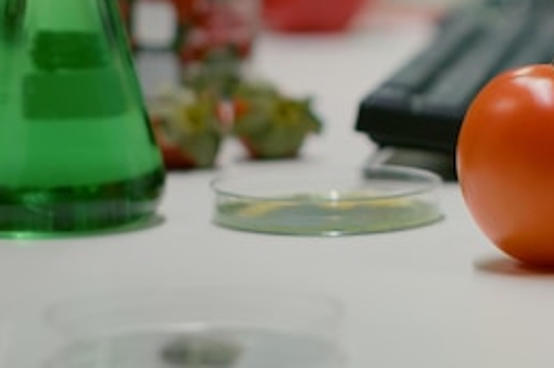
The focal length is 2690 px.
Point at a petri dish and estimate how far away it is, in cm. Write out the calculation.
Location: (328, 200)
Endpoints: (214, 202), (437, 200)
Apparent size = √((437 - 214)² + (202 - 200)²) = 223 px
Physical size ≈ 8.5 cm
Distance = focal length · physical size / apparent size = 2690 · 8.5 / 223 = 102.5 cm
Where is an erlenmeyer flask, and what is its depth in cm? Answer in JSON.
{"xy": [48, 65], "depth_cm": 98.0}
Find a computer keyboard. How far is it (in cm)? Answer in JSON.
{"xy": [497, 50], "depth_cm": 129.9}
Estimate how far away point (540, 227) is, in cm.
93.0
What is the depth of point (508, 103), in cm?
93.6
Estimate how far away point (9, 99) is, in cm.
97.5
